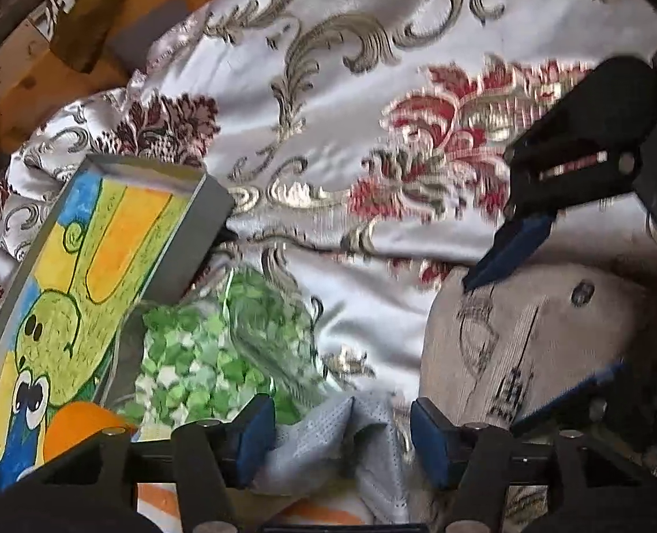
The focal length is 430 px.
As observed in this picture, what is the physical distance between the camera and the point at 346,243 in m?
0.27

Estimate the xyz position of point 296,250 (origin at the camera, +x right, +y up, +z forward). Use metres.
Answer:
(-0.020, 0.010, 0.274)

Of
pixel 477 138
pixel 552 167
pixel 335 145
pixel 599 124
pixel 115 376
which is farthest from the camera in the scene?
pixel 335 145

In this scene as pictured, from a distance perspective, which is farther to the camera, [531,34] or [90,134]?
[90,134]

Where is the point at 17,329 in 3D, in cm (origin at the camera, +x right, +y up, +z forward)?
(-35.6, -6.2, 39.7)

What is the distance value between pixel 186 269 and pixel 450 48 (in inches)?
10.14

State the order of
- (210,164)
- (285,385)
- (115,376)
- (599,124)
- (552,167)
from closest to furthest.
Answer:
(599,124)
(552,167)
(285,385)
(115,376)
(210,164)

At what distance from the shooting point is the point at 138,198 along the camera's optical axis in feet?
1.25

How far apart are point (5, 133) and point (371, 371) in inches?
29.35

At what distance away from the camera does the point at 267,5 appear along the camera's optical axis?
31.8 cm

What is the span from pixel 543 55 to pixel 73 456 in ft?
1.14

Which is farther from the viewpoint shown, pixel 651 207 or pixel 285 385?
pixel 285 385

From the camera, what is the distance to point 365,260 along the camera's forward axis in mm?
262

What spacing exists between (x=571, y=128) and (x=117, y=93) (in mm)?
537

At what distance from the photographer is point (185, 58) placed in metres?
0.36

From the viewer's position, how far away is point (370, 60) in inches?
12.84

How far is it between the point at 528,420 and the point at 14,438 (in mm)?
455

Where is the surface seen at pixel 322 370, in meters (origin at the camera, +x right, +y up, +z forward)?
(-0.003, -0.055, 0.225)

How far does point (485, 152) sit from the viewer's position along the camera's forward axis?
0.25 m

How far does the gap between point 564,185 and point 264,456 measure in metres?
0.15

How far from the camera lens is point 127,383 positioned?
0.23 m

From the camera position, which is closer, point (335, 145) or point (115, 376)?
point (115, 376)

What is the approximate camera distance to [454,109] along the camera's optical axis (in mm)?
282
